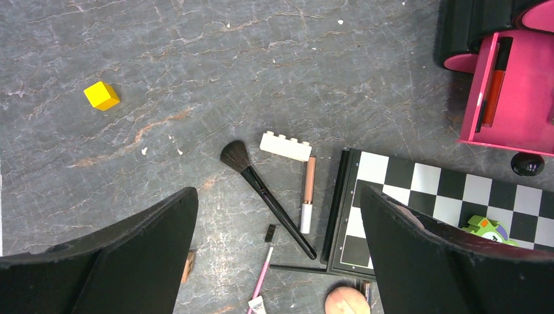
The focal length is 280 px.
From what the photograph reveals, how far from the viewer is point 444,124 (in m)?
0.40

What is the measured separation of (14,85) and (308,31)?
1.311 feet

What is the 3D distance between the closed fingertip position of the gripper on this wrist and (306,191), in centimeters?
23.3

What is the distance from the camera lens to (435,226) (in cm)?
9.0

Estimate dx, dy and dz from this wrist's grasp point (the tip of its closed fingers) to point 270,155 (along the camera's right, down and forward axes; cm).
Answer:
(-1.3, -2.2, 23.7)

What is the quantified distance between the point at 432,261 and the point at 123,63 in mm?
425

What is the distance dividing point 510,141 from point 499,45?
0.12 m

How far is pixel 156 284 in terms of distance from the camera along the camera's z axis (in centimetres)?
9.9

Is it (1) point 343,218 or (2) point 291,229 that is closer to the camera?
(1) point 343,218

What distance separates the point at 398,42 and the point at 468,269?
41.1 centimetres

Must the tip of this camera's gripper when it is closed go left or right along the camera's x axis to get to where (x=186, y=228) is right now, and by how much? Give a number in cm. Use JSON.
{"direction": "left", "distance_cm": 4.2}

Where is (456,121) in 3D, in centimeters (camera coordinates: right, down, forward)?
(25.3, -5.3, 40.5)

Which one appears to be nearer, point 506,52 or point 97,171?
point 506,52

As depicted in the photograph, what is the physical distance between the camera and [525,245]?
36.5 cm

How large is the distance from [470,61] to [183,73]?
0.38 meters

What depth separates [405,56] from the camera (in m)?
0.40

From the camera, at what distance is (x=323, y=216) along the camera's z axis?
38.8 centimetres

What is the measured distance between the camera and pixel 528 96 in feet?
1.13

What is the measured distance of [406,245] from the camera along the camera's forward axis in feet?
0.31

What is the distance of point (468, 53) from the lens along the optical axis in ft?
1.13

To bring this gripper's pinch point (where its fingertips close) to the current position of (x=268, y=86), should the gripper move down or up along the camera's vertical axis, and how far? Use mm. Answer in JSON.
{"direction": "up", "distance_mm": 117}

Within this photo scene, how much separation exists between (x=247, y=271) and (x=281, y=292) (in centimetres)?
5.4

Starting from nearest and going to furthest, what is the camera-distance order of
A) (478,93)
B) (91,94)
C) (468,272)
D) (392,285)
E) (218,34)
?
(468,272) < (392,285) < (478,93) < (91,94) < (218,34)

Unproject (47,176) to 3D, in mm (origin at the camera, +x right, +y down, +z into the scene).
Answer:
(-308, 24, 368)

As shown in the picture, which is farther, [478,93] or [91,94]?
[91,94]

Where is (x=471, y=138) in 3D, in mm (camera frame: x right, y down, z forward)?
(215, -22, 317)

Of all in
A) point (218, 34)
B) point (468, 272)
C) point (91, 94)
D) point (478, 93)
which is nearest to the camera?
point (468, 272)
